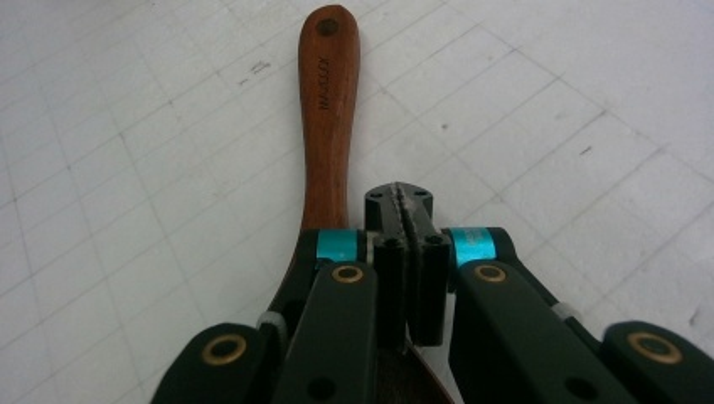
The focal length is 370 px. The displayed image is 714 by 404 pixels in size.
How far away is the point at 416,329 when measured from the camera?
77 mm

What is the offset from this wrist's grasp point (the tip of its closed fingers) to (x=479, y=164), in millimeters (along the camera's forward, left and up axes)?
(6, -30, 19)

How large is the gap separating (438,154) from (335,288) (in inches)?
2.89

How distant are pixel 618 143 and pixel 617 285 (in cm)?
4.5

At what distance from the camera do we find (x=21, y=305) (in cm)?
12.5

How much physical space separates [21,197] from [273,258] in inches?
4.53

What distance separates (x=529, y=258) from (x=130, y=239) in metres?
0.131

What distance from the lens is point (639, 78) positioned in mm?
121

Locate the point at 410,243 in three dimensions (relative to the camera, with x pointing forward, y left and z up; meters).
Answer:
(0.078, -0.011, -0.009)

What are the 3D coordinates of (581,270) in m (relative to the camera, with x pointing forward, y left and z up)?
(0.099, -0.061, -0.019)

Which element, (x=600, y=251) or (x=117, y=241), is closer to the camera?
(x=600, y=251)

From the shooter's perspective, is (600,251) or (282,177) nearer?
(600,251)

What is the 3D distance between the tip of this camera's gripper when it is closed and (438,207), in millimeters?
17

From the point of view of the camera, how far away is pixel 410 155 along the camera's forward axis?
0.124m

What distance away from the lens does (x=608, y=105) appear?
0.391ft

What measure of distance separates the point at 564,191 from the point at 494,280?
6.0cm

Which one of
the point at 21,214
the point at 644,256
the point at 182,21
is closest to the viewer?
the point at 644,256

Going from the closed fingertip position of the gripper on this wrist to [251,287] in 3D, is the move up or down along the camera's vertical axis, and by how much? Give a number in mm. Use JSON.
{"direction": "down", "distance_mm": 20}

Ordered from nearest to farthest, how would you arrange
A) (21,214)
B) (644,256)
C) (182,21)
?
(644,256), (21,214), (182,21)

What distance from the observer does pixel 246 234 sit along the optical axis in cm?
12.1

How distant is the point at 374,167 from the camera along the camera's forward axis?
124 mm

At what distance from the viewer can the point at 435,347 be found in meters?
0.083

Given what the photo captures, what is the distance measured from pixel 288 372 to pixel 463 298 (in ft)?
0.113

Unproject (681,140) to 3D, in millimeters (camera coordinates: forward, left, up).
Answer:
(110, -98, 18)

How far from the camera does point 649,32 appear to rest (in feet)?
0.422

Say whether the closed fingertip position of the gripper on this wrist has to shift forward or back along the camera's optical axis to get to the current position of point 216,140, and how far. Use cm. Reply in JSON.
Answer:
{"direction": "forward", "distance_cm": 2.9}

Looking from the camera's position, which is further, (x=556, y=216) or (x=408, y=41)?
(x=408, y=41)
